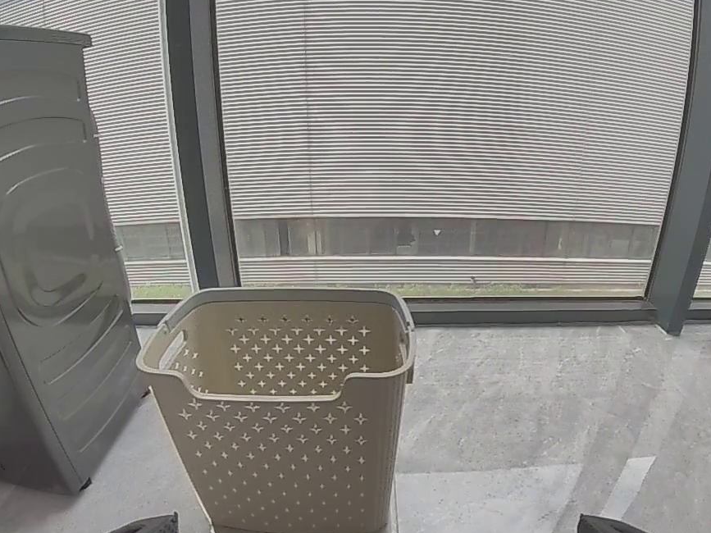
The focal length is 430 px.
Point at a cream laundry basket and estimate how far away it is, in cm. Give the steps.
Pixel: (215, 361)
Opposite edges: (272, 531), (277, 289)
Size in the image = √((277 − 272)² + (531 − 289)²) = 242 px
True size ≈ 41.4 cm
Depth = focal length × true size ÷ size in the image = 430 × 41.4 ÷ 242 = 73.6 cm
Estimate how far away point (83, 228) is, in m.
0.731
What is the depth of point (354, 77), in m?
1.088
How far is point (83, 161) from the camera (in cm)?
71.7
